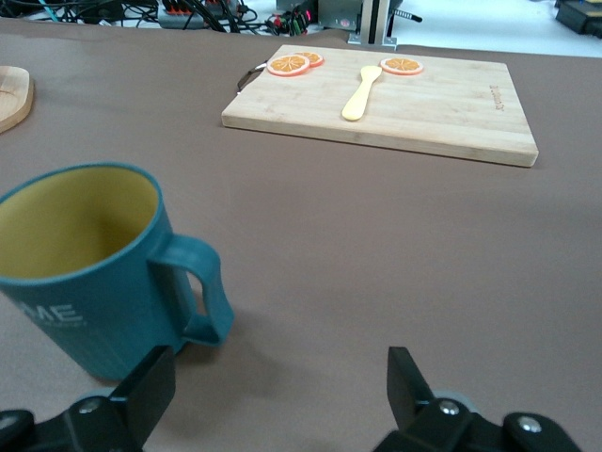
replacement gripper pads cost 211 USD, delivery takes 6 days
Looking at this photo, what's the depth of pixel (155, 422)? In meters, please. Digits only.
Answer:
0.135
Which one is more distant from the lens: the cup located at (89, 268) or pixel (238, 253)?
Answer:
pixel (238, 253)
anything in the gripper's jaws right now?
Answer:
No, the jaws are open and look empty.
Not the pixel distance, the real one: how far is pixel (313, 255) from the cup located at (89, 268)? In meters, please. Digits only.
Answer:
0.161
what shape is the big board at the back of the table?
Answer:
It's a flat rectangle.
For pixel (58, 37) and pixel (313, 255), whose distance to the camera is larger?
Answer:
pixel (58, 37)
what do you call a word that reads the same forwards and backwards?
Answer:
It's called a palindrome.
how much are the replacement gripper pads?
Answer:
211 USD
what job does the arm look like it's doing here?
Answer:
probably reaching for the mug
